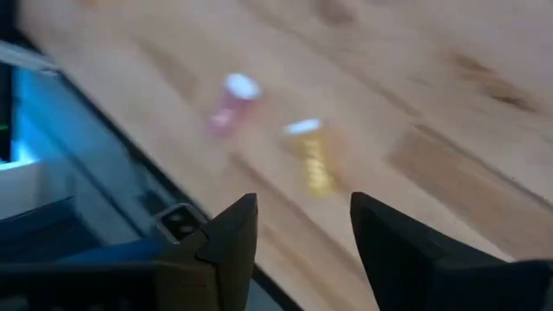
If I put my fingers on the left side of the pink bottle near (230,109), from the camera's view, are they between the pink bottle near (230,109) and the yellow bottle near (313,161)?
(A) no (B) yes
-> A
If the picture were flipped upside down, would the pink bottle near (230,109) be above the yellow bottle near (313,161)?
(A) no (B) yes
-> A
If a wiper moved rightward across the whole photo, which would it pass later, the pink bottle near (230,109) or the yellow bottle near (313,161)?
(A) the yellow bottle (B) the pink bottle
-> A
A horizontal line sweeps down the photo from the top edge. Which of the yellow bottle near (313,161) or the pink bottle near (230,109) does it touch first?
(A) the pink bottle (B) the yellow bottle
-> A
